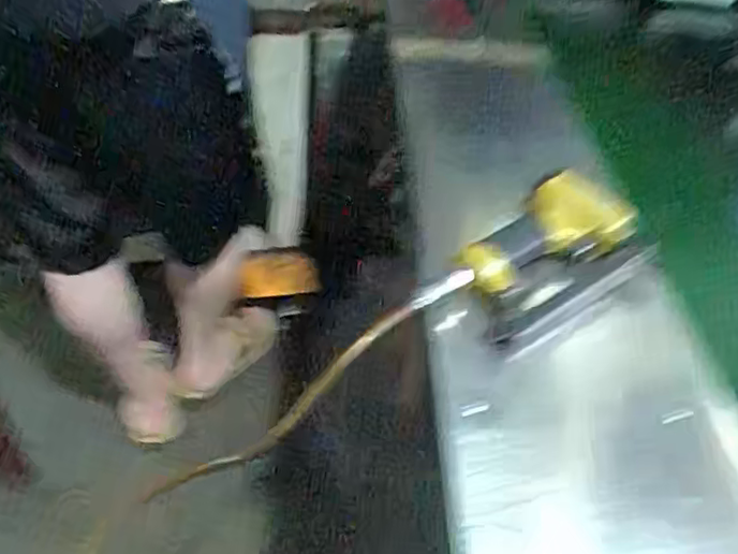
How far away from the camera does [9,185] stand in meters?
0.951

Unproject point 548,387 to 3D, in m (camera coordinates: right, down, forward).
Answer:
(0.151, 0.092, 0.582)

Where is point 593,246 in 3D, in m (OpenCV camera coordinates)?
(0.209, -0.028, 0.643)

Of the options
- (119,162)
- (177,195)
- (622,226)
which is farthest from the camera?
(177,195)

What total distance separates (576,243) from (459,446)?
0.236 meters

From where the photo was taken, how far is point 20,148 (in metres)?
0.903

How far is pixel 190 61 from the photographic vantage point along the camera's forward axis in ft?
2.629

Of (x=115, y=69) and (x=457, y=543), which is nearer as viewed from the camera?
(x=457, y=543)

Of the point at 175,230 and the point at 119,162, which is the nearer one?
the point at 119,162

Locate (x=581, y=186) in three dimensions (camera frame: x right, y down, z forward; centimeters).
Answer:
(20.5, -8.7, 66.7)

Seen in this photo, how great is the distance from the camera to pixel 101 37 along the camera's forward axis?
794 millimetres

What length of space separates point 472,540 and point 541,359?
0.155m

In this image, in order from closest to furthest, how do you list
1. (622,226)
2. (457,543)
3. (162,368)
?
(457,543), (622,226), (162,368)

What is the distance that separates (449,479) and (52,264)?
0.740 m

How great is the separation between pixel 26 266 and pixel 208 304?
15.41 inches

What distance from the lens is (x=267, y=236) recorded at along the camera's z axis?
1.307 meters

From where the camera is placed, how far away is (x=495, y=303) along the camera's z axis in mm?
587

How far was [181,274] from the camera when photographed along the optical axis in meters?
1.216

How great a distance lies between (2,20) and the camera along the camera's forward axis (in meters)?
0.755

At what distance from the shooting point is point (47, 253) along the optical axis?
1008 millimetres

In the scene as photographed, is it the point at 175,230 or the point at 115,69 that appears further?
the point at 175,230

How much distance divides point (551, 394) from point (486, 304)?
0.306 feet

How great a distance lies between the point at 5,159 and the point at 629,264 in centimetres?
79.8
